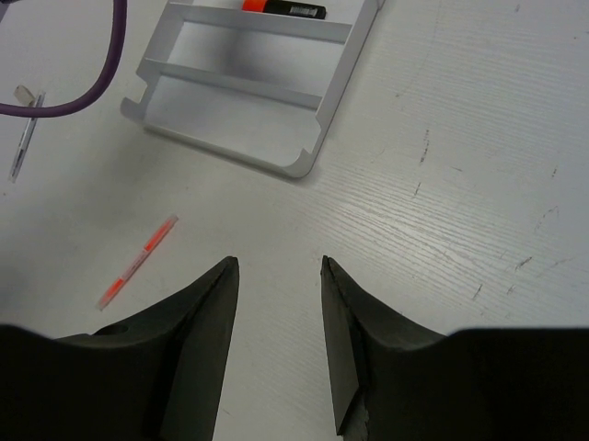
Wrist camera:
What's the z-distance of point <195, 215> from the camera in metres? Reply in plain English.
It's about 0.420 meters away.
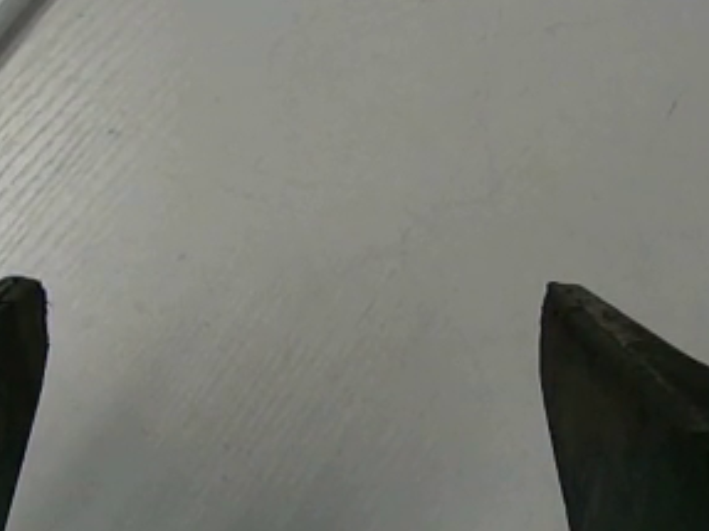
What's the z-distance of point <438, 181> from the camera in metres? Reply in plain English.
It's about 0.400 meters away.
